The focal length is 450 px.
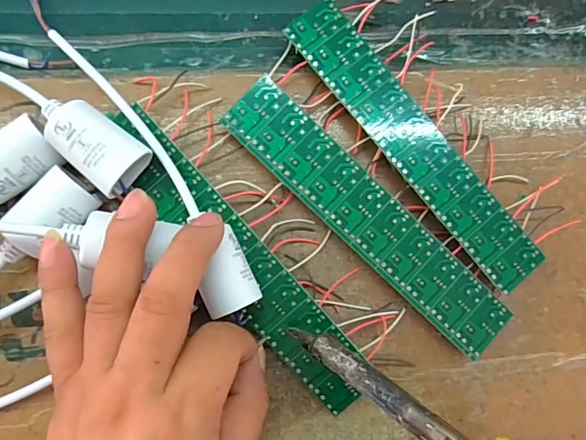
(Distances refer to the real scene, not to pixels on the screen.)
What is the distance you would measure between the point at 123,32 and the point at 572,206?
0.996 feet

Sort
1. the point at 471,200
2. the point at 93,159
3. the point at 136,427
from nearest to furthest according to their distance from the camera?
1. the point at 136,427
2. the point at 93,159
3. the point at 471,200

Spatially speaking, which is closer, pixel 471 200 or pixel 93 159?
pixel 93 159

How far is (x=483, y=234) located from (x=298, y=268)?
0.112 metres

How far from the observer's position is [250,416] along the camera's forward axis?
212 millimetres

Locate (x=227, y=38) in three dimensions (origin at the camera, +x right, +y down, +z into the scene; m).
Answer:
(-0.040, -0.110, 0.282)

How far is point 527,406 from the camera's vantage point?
0.269 meters

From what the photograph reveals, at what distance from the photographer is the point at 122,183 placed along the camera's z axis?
0.240 m

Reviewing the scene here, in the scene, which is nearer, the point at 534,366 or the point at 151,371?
the point at 151,371

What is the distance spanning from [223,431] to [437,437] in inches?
3.79

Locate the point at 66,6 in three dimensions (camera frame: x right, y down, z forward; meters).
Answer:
(-0.132, -0.124, 0.275)

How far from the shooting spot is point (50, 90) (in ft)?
0.863

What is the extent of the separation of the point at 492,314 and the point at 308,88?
0.582 ft

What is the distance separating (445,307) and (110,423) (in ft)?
0.606

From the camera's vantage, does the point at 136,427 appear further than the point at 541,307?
No

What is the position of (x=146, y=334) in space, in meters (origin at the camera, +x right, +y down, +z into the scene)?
(-0.058, 0.046, 0.178)

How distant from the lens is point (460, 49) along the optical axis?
0.970 feet

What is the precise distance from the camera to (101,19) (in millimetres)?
276

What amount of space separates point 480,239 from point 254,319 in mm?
141

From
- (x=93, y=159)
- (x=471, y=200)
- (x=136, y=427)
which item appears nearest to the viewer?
(x=136, y=427)

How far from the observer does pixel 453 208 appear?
0.262m

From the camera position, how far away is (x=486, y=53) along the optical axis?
11.71 inches

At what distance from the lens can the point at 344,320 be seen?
0.263 meters
